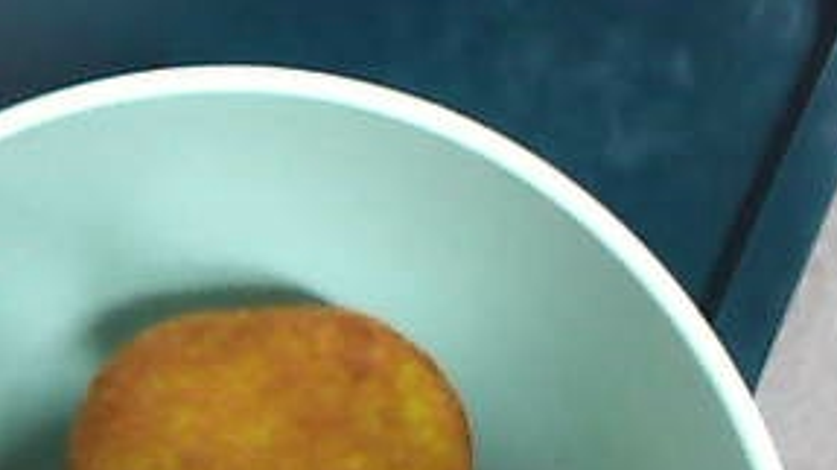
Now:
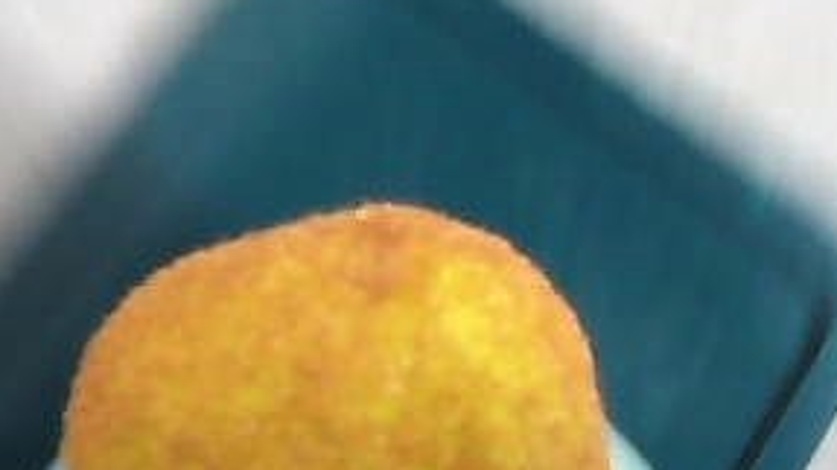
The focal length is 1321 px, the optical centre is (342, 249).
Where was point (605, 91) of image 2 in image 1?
out of view
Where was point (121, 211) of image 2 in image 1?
out of view
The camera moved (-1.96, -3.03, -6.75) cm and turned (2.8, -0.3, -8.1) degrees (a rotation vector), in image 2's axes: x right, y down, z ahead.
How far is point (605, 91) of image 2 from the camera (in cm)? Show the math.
Same point in image 1: out of view, so can't triangulate
Estimated depth: about 30.9 cm
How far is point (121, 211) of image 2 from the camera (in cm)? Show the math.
Same point in image 1: out of view, so can't triangulate
Estimated depth: about 28.7 cm
